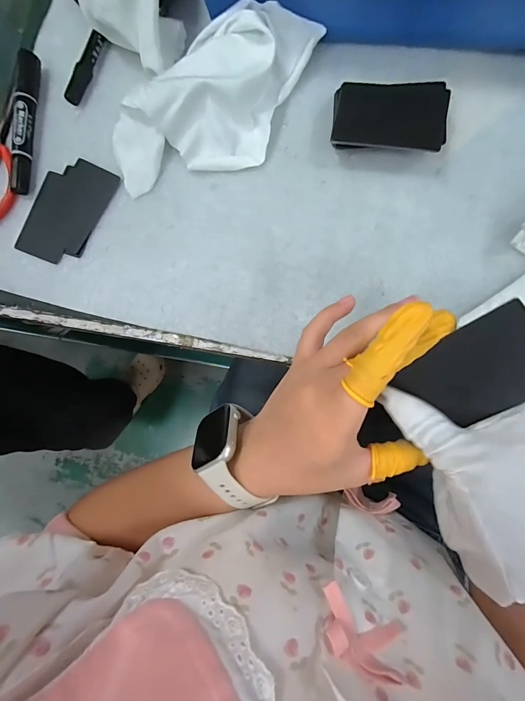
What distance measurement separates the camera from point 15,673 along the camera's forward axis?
0.140 meters

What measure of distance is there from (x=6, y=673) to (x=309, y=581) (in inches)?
5.56

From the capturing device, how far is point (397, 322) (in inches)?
6.49

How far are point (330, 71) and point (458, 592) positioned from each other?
41.0 centimetres

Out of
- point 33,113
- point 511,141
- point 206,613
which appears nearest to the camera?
point 206,613

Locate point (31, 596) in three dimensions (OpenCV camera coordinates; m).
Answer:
(-0.107, 0.113, 0.159)

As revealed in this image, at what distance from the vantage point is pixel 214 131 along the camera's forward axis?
0.297 meters

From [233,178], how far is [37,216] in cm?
19.7

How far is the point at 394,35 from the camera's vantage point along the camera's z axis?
0.283 m

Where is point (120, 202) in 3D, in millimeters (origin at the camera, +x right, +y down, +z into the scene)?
(-135, -141, 322)

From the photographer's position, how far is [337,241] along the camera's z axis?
291 millimetres

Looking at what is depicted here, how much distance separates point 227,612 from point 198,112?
35.3 cm

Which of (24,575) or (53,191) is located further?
(53,191)

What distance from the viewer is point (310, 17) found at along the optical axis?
11.01 inches

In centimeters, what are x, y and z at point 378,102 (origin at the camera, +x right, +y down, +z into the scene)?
(9.4, -20.1, 27.3)

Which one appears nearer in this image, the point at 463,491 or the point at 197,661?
the point at 197,661

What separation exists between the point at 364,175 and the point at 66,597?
34.9cm

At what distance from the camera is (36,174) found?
33.4 cm

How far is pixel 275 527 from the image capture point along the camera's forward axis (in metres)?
0.230

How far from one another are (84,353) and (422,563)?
109.3cm

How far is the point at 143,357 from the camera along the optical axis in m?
1.063

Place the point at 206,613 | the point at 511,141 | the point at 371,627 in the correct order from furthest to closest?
the point at 511,141
the point at 371,627
the point at 206,613

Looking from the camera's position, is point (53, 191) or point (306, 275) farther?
point (53, 191)
